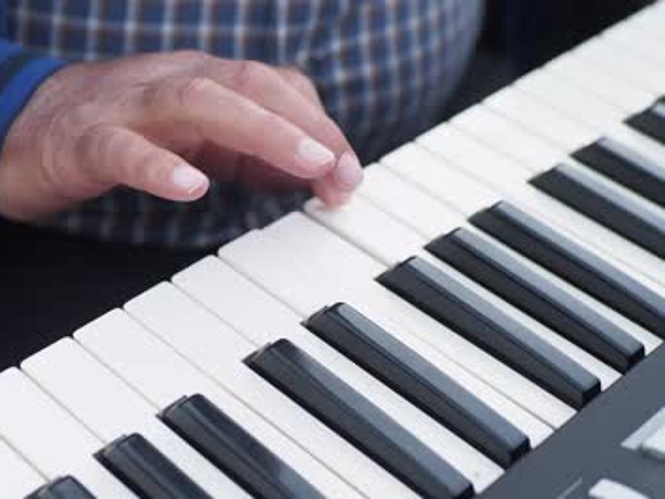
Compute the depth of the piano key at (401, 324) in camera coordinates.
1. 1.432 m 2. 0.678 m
2. 0.678 m
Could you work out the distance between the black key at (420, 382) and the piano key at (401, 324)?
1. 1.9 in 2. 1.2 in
2. 1.2 in
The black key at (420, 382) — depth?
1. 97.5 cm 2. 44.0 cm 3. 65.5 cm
3. 65.5 cm
